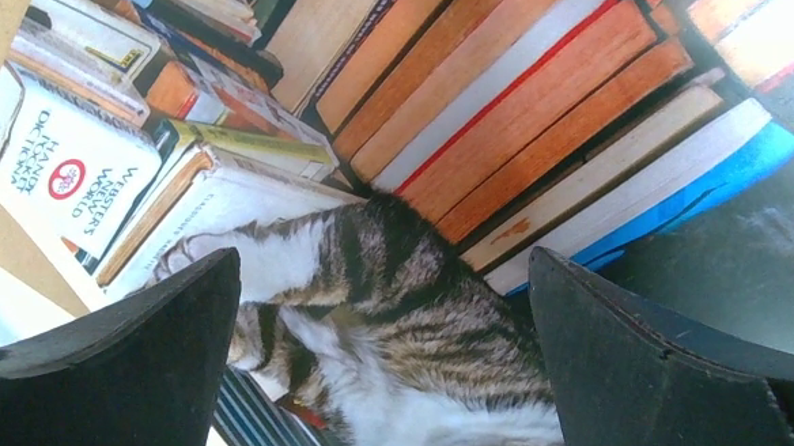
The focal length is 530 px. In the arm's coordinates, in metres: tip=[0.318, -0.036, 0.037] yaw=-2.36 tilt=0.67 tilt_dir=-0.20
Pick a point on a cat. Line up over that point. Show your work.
Cat: pixel (422, 367)
Spot straight below the gripper: (409, 234)
Gap right in the image ≈ 0.004 m
Gap up in the image ≈ -0.051 m
Image right, in the arm's axes = (cos(yaw), sin(yaw)) = (cos(-2.36), sin(-2.36)) = (-0.710, -0.704)
Image up, in the arm's axes = (-sin(yaw), cos(yaw)) = (0.704, -0.710)
Move = gap right × image right + gap up × image up = 0.004 × (-0.710, -0.704) + (-0.051) × (0.704, -0.710) = (-0.039, 0.033) m
New position = tip + move = (0.318, -0.036) + (-0.039, 0.033) = (0.279, -0.003) m
Length of the move = √((-0.039)² + 0.033²) = 0.051 m
Lined up already (within 0.02 m)? 0.051 ≥ 0.02, so no
